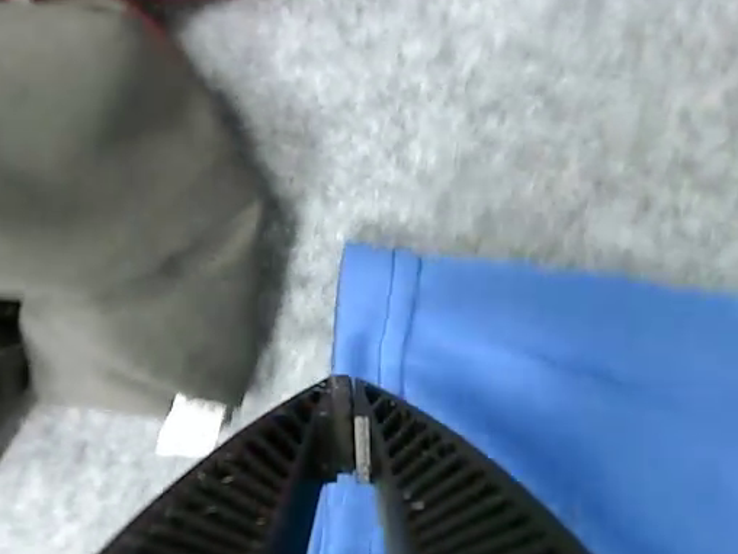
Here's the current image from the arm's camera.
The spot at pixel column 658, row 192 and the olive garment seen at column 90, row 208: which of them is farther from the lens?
the spot at pixel column 658, row 192
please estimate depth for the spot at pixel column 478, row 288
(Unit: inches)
6 inches
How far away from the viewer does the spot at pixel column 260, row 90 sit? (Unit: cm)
15 centimeters
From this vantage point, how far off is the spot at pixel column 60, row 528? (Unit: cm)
20 centimeters
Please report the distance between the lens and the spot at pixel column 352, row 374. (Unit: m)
0.16 meters
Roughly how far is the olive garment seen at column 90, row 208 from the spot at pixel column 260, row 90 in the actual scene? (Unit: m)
0.05 meters
